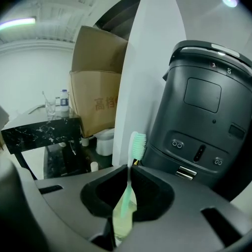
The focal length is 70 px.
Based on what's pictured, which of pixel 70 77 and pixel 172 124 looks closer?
pixel 172 124

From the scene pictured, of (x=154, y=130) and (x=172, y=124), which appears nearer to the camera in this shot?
(x=172, y=124)

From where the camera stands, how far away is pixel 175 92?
0.295 m

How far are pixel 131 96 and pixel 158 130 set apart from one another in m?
0.257

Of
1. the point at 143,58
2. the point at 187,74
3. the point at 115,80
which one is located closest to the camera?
the point at 187,74

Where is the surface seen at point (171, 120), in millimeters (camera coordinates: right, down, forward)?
(225, -26, 324)

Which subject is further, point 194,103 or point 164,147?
point 164,147

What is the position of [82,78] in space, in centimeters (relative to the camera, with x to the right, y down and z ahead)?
(-28.4, -31.2, 40.1)

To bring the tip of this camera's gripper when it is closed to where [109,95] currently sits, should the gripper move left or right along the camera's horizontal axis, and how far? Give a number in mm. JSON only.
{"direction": "left", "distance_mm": 129}

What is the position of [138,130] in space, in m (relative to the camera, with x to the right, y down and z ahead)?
(0.112, 0.036, 0.630)

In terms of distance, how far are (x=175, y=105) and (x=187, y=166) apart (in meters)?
0.321

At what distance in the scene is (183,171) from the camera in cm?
29.6

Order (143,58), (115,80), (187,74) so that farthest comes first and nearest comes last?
(115,80) > (143,58) > (187,74)

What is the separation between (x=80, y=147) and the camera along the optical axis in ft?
1.706

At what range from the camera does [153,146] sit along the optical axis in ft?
1.426

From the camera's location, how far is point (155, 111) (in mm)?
749

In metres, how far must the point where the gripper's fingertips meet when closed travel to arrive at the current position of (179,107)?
0.332

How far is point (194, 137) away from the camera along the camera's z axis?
251 millimetres

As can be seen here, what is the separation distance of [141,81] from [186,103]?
30.4 centimetres

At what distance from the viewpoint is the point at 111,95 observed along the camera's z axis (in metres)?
0.575

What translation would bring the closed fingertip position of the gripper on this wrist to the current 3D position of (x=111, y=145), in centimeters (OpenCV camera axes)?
(-18.9, 19.7, 83.0)

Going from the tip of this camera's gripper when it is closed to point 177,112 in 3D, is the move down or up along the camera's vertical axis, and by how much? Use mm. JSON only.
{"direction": "up", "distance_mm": 118}

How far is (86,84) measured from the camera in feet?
1.417

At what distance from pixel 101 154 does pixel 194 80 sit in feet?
3.649

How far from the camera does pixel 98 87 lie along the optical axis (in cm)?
48.9

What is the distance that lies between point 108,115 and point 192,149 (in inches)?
23.82

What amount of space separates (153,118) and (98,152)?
32.17 inches
